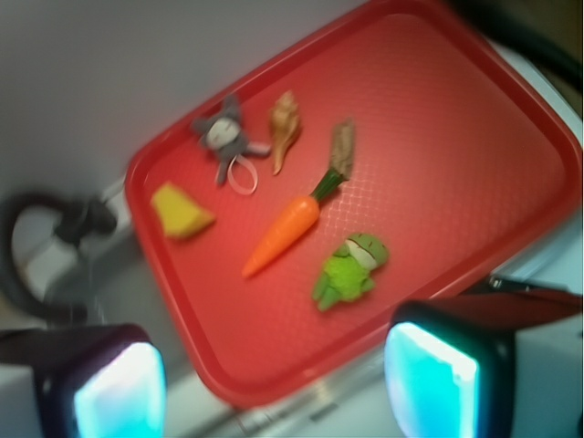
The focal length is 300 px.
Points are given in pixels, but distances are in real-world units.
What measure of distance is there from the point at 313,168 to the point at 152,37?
0.195m

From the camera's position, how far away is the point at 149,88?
30.0 centimetres

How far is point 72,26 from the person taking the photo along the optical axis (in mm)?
226

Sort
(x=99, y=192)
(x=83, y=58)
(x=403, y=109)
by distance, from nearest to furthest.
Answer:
(x=83, y=58) < (x=403, y=109) < (x=99, y=192)

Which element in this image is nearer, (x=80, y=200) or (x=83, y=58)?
(x=83, y=58)

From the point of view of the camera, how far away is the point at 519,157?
0.267 metres

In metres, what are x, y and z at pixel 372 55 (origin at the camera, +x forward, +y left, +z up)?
(0.324, -0.106, 0.187)

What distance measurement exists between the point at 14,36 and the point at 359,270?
13.11 inches

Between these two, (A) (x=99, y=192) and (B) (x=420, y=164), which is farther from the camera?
(A) (x=99, y=192)

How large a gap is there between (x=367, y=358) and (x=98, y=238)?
0.318 m

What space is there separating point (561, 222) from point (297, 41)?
0.321 metres

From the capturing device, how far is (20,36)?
210mm

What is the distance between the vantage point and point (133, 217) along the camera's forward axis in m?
0.327

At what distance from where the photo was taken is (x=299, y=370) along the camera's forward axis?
0.849ft

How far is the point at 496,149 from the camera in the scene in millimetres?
273

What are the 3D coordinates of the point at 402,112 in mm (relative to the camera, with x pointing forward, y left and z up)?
(301, -128, 113)

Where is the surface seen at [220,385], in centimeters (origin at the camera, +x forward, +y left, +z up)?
(26.9, 5.2, -14.7)

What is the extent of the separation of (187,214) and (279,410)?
20.1 centimetres

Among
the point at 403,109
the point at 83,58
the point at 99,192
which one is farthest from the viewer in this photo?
the point at 99,192

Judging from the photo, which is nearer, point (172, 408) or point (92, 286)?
point (172, 408)

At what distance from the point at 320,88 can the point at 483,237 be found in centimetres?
22.1

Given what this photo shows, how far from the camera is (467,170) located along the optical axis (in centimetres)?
27.4

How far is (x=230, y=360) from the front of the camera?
0.281 meters
